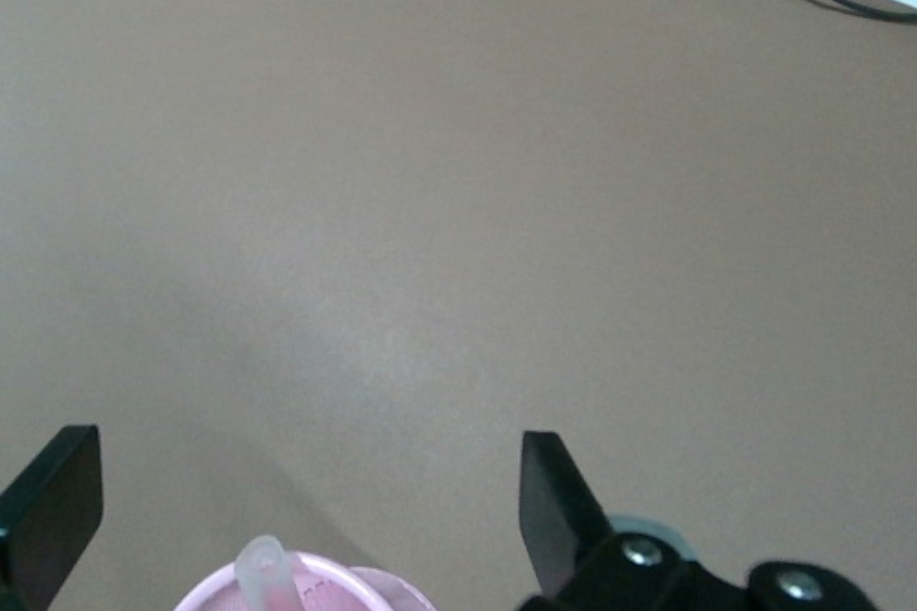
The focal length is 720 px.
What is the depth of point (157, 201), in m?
0.41
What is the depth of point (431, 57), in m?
0.41
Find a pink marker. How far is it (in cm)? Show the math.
Location: (269, 586)
Opposite edges: (246, 598), (293, 583)
Size in the image = √((293 - 246)² + (598 - 583)²) = 49 px
Physical size ≈ 1.5 cm
Distance from the camera = focal length × physical size / size in the image = 720 × 1.5 / 49 = 22.0 cm
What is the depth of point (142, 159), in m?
0.43
